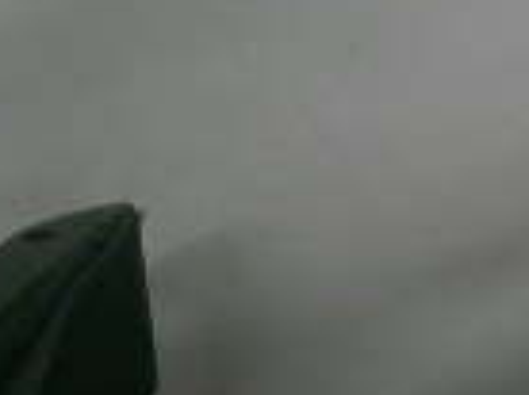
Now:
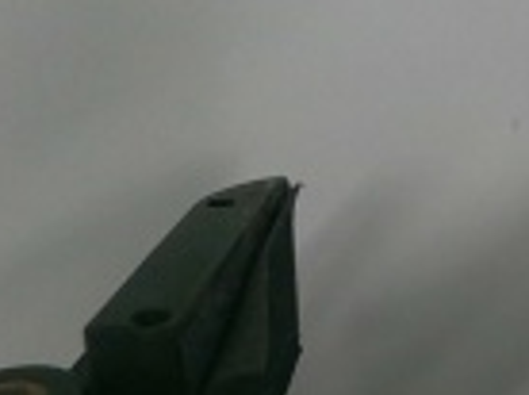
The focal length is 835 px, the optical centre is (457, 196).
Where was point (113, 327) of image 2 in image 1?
on the gripper
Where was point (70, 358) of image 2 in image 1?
on the gripper
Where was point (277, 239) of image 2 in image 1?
on the gripper
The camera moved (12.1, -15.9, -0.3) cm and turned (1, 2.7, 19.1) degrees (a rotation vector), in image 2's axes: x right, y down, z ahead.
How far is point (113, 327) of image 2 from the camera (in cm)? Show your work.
Same point in image 1: it moves with the camera, so can't triangulate
Depth by eye ~ 6.3 cm
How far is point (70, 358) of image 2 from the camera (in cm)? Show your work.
Same point in image 1: it moves with the camera, so can't triangulate
Depth by eye ~ 11.5 cm
